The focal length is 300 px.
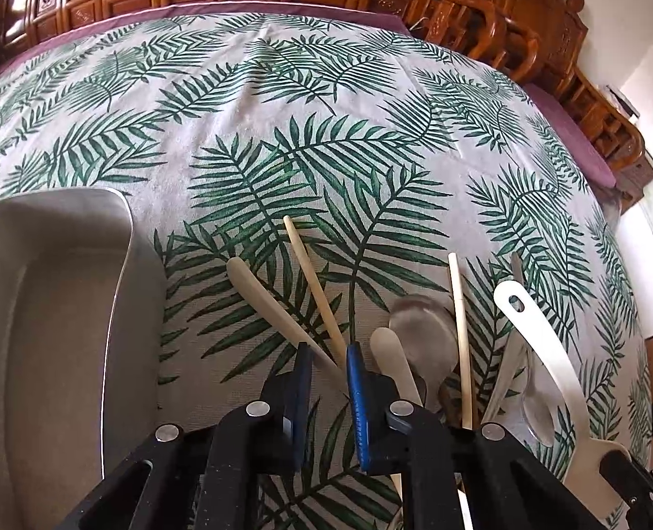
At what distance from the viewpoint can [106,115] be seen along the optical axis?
185 millimetres

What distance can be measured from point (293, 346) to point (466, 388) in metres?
0.095

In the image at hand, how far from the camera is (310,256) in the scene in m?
0.162

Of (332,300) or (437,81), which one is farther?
(437,81)

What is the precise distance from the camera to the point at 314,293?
152mm

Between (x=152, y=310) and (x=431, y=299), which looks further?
(x=431, y=299)

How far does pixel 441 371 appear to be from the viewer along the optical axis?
0.147 m

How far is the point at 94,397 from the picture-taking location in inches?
4.02

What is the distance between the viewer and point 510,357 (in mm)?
157

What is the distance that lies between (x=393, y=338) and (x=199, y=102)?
0.231 meters

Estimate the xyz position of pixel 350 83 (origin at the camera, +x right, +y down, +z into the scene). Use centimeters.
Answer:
(2.4, -18.2, 25.7)

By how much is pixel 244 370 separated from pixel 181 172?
0.130 metres

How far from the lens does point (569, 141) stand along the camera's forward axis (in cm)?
60.7

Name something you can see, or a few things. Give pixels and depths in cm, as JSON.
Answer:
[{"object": "wooden chopstick", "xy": [313, 282], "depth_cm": 15.5}]

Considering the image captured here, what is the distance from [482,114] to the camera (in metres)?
0.301

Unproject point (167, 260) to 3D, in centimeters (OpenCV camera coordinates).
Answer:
(-8.5, -0.3, 14.4)

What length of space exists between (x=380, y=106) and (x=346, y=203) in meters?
0.131

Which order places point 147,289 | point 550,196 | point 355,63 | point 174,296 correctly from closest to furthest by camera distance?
point 147,289, point 174,296, point 550,196, point 355,63
